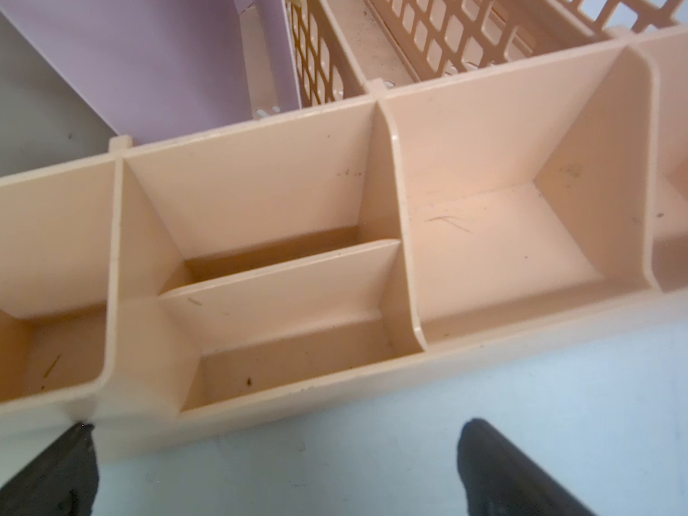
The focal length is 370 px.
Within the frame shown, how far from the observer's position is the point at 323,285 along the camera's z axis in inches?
5.09

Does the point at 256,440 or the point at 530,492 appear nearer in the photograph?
the point at 530,492

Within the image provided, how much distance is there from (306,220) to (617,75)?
107 mm

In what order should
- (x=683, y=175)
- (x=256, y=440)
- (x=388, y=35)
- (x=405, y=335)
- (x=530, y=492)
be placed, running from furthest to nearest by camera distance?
1. (x=388, y=35)
2. (x=683, y=175)
3. (x=256, y=440)
4. (x=405, y=335)
5. (x=530, y=492)

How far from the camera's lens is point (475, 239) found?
0.544 feet

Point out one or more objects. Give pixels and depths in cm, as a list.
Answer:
- peach file organizer (272,173): 11.6 cm

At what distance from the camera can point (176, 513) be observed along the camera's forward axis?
14.2 centimetres

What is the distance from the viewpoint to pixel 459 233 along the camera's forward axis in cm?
16.6

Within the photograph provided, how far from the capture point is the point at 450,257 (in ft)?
0.53

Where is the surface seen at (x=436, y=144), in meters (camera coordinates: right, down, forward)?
(0.031, -0.037, 0.133)

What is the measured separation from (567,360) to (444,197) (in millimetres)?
81

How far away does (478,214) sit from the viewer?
170mm

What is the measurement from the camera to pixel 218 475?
148 millimetres

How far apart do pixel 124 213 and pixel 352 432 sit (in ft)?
0.39

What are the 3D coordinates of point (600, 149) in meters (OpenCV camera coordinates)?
(0.086, -0.036, 0.143)

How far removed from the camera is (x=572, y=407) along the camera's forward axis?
0.17 meters

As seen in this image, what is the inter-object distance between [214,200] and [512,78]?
99 mm

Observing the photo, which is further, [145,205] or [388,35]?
[388,35]
